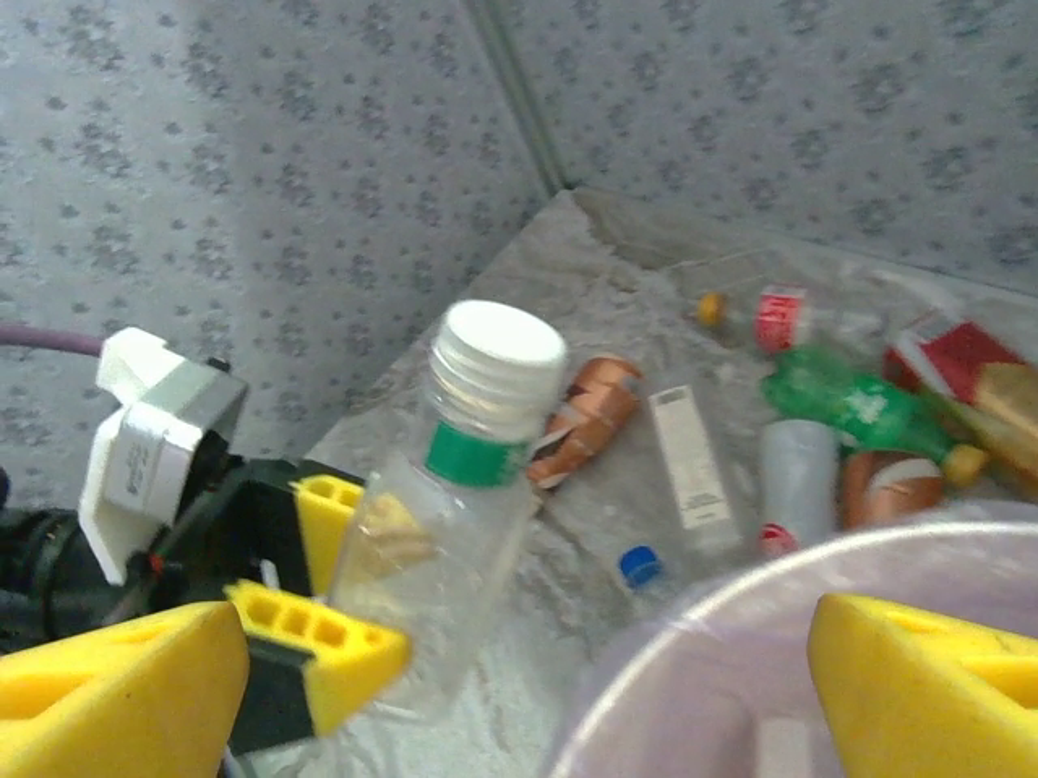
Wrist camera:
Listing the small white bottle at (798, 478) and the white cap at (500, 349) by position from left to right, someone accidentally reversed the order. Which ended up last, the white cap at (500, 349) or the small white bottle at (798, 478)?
the white cap
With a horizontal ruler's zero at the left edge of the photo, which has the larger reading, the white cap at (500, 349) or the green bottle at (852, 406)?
the green bottle
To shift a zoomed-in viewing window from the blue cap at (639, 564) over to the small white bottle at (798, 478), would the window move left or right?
right
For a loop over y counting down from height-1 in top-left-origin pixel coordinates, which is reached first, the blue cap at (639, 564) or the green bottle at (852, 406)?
the blue cap
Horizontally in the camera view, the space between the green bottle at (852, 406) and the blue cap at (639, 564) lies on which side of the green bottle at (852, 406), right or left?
left
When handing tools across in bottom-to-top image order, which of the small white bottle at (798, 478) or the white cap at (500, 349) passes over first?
the small white bottle
